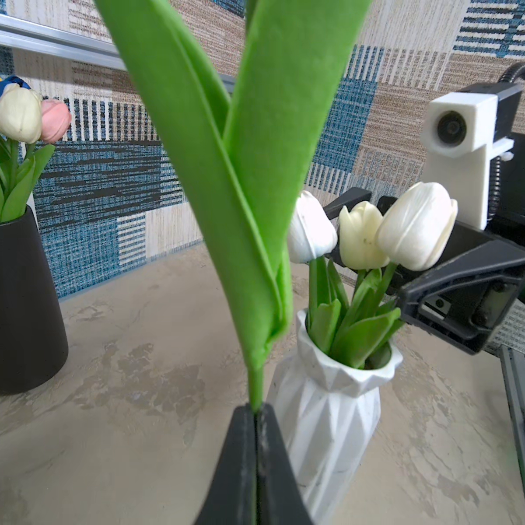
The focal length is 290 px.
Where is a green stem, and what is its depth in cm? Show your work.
Position in the image: (256, 374)
Endpoints: (255, 369), (255, 412)
Size in the image = 412 - 369 = 43 px
Physical size ≈ 1.3 cm
Depth = focal length * physical size / size in the image = 290 * 1.3 / 43 = 8.8 cm
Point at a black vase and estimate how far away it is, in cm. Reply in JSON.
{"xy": [8, 299], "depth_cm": 32.2}
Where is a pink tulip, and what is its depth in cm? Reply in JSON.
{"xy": [54, 110], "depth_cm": 31.6}
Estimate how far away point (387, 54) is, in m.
0.628
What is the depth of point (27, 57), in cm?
40.3
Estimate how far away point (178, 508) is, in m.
0.303
